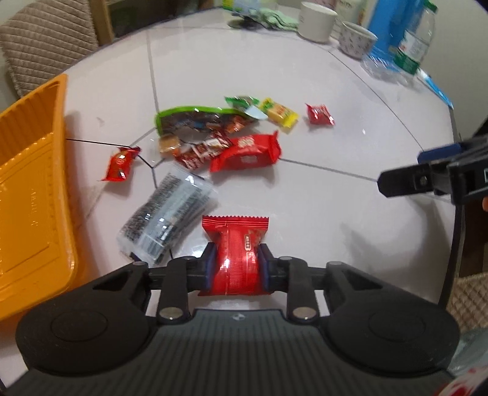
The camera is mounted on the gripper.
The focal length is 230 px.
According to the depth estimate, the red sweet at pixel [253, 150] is 195 millimetres from the camera.
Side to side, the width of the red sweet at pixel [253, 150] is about 29 millimetres.
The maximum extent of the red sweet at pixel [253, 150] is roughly 59 millimetres.
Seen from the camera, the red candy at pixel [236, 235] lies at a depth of 150 millimetres.
